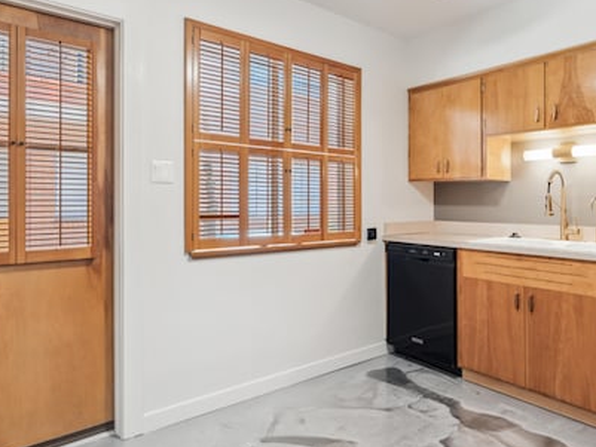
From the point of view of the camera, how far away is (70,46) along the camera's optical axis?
226 centimetres

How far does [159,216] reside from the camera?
2474 millimetres

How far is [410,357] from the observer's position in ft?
11.2

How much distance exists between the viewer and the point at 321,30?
10.2ft

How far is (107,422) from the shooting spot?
249 centimetres

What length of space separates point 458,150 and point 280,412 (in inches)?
85.9

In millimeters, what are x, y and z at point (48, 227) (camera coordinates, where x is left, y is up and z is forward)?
(1173, -15, 2255)

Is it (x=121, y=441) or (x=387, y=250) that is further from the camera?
(x=387, y=250)

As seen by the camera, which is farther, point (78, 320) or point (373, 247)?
point (373, 247)

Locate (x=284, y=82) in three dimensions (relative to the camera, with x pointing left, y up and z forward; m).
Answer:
(0.08, 0.93, 2.94)

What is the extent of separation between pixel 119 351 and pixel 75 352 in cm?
20

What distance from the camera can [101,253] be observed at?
2.41m

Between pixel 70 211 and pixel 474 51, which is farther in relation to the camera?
pixel 474 51

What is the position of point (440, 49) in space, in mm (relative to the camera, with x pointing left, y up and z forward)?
(-1118, 1360, 3394)

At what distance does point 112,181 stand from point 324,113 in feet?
4.82

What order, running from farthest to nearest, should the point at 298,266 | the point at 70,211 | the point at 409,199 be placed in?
1. the point at 409,199
2. the point at 298,266
3. the point at 70,211

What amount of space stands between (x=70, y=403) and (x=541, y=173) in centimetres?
322

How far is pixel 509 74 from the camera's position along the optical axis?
116 inches

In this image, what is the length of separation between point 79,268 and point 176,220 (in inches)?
20.2

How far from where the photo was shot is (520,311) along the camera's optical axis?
2637 mm

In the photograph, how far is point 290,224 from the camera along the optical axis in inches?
118

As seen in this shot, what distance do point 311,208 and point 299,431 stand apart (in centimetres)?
138

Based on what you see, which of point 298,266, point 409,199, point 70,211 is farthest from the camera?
point 409,199
